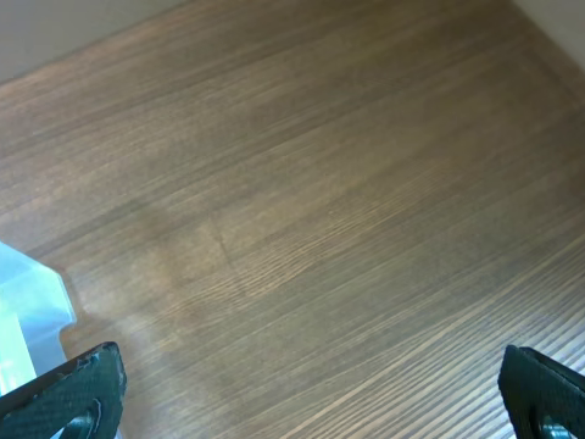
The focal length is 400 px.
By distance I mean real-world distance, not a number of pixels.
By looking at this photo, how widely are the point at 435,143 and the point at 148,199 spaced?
32.3 centimetres

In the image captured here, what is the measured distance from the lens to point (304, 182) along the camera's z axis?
0.432m

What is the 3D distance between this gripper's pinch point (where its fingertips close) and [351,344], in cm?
29.6

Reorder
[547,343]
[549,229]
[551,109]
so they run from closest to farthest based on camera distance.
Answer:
[547,343], [549,229], [551,109]

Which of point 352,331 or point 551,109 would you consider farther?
point 551,109

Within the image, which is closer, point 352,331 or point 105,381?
point 105,381

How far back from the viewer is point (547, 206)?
40.6cm

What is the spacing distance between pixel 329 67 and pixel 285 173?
0.498ft

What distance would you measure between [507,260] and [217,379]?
0.309 metres

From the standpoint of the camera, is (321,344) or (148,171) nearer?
(321,344)

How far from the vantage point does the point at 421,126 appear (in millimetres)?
446

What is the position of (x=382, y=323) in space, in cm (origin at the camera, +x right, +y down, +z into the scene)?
(8.7, 10.1, 37.8)

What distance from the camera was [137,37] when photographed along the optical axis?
50.9cm

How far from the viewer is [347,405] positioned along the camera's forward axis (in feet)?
1.170

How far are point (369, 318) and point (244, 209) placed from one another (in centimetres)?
17.1

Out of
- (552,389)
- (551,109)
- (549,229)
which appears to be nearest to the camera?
(552,389)

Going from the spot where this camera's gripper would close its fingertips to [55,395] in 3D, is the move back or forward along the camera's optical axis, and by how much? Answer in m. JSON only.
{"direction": "back", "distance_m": 0.022}

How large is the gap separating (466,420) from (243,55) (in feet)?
1.527

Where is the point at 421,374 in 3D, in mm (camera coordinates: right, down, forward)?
(121, 145, 360)

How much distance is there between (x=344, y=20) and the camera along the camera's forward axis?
1.653 feet

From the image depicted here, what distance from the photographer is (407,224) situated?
1.341 feet

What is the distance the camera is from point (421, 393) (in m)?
0.355

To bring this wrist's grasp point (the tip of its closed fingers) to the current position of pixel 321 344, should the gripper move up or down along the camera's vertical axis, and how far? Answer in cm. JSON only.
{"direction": "down", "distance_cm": 8.4}

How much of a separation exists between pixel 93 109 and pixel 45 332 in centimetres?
25.2

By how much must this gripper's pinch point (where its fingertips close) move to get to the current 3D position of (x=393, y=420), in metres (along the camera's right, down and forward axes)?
(0.084, 0.147, 0.255)

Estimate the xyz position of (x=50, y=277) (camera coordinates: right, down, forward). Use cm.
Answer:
(-23.5, 5.7, 40.3)

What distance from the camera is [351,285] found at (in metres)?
0.392
